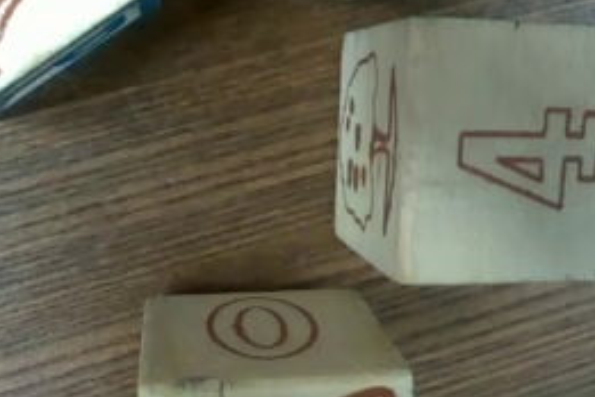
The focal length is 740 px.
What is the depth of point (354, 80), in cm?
10.2
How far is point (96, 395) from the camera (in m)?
0.112
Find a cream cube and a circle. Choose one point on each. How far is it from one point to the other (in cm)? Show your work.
Cream cube: pixel (488, 106), depth ~ 8.3 cm
Circle: pixel (261, 327), depth ~ 9.5 cm
Offset in the image plane ~ 3.7 cm
Depth offset = 9.5 - 8.3 = 1.2 cm
Distance = sqrt(offset in the image plane**2 + depth offset**2) = sqrt(3.7**2 + 1.2**2) = 3.9 cm
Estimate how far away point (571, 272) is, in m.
0.087
